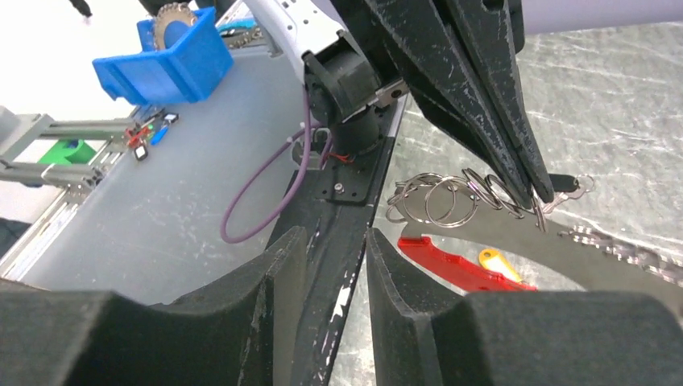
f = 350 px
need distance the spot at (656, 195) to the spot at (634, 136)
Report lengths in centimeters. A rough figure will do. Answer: Approximately 8 cm
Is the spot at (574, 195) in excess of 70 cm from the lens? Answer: Nope
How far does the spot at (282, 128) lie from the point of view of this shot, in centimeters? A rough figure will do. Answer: Approximately 56 cm
